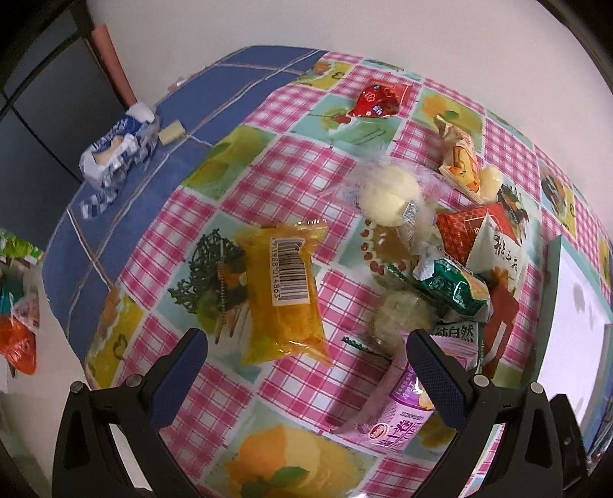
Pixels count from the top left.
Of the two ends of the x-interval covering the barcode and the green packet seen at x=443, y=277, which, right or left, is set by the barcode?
Left
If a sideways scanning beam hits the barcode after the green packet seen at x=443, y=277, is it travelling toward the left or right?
Left
